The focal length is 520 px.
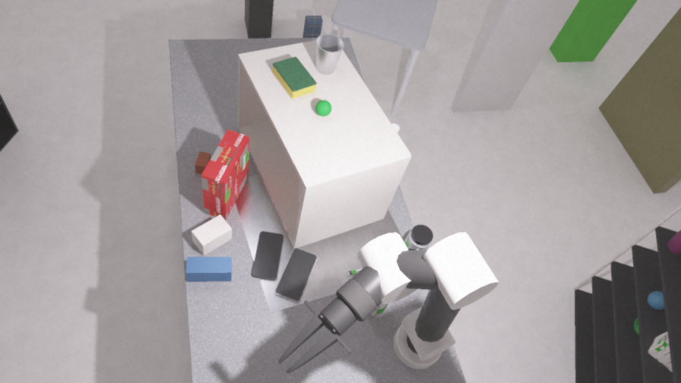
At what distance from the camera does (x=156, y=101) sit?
2.472 meters

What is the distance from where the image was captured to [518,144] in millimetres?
2719

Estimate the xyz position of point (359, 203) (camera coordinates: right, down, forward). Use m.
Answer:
(0.050, 0.032, 1.414)

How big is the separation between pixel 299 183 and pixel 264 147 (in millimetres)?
169

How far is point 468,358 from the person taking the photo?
2012 mm

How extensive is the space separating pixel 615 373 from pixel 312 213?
4.489ft

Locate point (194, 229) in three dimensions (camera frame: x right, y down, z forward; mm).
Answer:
(-387, 101, 1384)

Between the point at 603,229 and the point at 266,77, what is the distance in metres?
1.872

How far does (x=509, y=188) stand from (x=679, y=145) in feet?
2.724

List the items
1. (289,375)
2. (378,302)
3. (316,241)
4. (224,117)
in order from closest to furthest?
(378,302) < (289,375) < (316,241) < (224,117)

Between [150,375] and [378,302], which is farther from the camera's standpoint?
[150,375]

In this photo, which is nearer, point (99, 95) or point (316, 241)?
point (316, 241)

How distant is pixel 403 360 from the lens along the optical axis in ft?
4.345

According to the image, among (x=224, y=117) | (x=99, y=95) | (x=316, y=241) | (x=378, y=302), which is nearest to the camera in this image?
(x=378, y=302)

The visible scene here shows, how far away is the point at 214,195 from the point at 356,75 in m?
0.513

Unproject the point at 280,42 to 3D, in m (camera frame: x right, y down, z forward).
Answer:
(-0.222, -0.555, 1.945)

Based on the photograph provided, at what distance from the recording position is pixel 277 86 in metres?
1.392

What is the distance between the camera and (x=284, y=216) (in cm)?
150.3

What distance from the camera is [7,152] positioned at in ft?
7.158

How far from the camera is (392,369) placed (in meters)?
1.320

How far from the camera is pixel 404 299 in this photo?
1.435 meters

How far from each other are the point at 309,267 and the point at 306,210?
19.8 centimetres

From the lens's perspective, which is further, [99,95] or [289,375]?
[99,95]
